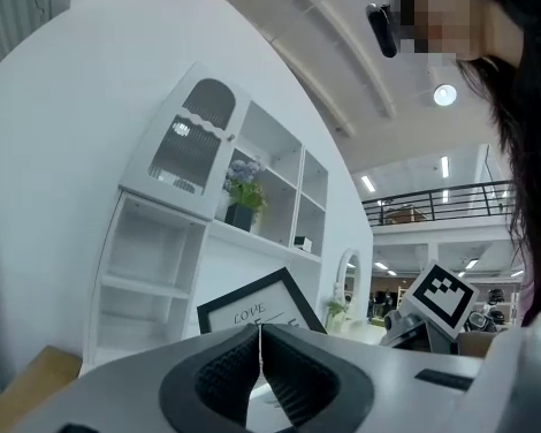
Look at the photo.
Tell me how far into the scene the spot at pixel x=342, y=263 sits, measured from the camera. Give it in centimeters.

167.4 cm

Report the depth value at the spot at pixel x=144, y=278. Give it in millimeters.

559 mm

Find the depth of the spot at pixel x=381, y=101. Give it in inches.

167.9 in

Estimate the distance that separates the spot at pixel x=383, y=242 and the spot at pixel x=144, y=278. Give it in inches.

178.1 in

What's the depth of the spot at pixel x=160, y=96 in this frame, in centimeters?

70.6 cm

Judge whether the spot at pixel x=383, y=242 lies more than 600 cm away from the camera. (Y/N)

N

